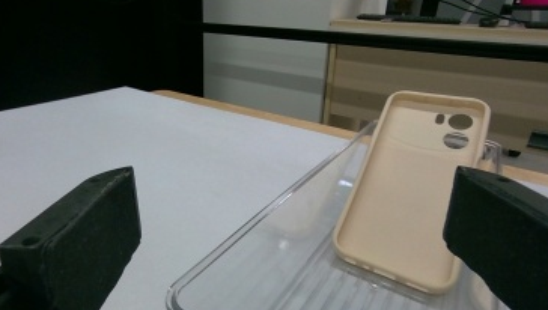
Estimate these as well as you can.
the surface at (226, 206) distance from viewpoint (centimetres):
28.8
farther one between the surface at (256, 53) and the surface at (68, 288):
surface at (256, 53)
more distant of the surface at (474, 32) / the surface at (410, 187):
surface at (474, 32)
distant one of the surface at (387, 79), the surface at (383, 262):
surface at (387, 79)
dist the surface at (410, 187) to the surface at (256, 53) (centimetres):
153.1
